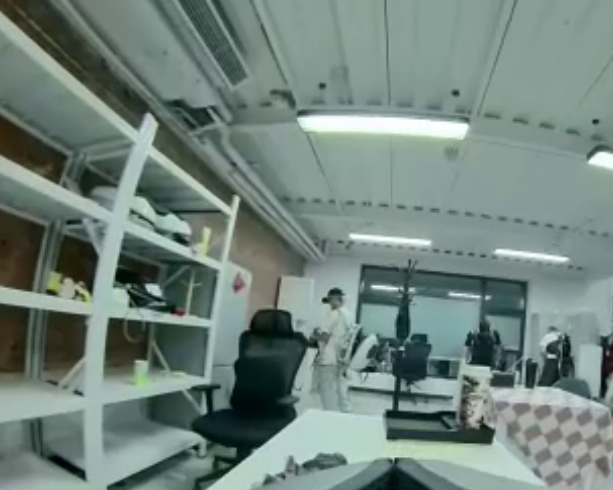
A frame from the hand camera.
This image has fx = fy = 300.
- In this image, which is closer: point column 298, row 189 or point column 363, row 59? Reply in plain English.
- In the comparison between point column 298, row 189 and point column 363, row 59, the closer to the camera is point column 363, row 59.
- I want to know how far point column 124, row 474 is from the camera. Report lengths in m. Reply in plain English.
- Point column 124, row 474 sits 1.28 m from the camera.
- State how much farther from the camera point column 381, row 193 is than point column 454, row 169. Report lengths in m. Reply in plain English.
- Seen from the camera, point column 381, row 193 lies further off than point column 454, row 169 by about 0.90 m.
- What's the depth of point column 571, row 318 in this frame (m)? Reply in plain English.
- The scene depth at point column 571, row 318 is 3.80 m.
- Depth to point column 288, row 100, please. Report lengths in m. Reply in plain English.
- Point column 288, row 100 appears at a camera distance of 2.07 m.
